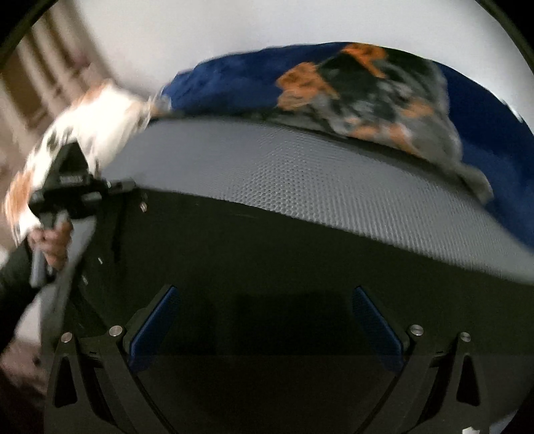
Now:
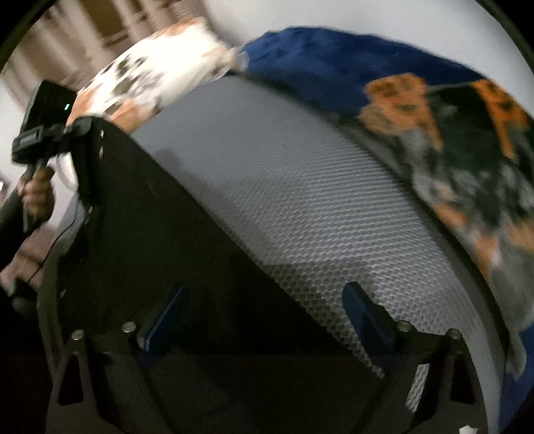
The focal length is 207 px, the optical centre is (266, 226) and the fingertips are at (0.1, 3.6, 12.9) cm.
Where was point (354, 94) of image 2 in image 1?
[271, 90]
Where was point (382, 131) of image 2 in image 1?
[297, 106]
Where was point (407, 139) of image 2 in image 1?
[315, 102]
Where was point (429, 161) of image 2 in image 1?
[335, 108]
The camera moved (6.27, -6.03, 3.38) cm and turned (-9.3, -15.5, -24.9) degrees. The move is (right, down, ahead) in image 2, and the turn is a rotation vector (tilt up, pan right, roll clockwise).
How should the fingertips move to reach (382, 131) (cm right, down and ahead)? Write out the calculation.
Match in image 1: (297, 106)
Lens distortion: large, but it mostly cancels out here
Without the rotation = (297, 106) rotated by (9.3, 15.5, 24.9) degrees = (435, 83)
Parallax in x = 435 - 382 = 53 px
Pixels from centre = 435 - 266 = 169 px
Depth = (focal length * move right - pixels from centre * move ahead) / parallax = (207 * 6.27 - 169 * 3.38) / 53 = (1297.89 - 571.22) / 53 = 726.67 / 53 = 13.7 cm
Right of the camera ≈ 9.6 cm
Down from the camera ≈ -7.7 cm
Offset = (right, down, depth) - fingertips = (9.6, -7.7, 13.7) - (0.1, 3.6, 12.9) = (9.5, -11.3, 0.8) cm
Would closing now pinch that exact spot? no
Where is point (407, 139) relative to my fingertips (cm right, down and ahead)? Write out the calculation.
Match in image 1: (315, 102)
Lens distortion: too large to triangulate
Depth ≈ 12.5 cm
Right of the camera ≈ 11.3 cm
Down from the camera ≈ -6.9 cm
Offset = (right, down, depth) - fingertips = (11.3, -6.9, 12.5) - (0.1, 3.6, 12.9) = (11.2, -10.5, -0.4) cm
Would closing now pinch that exact spot? no
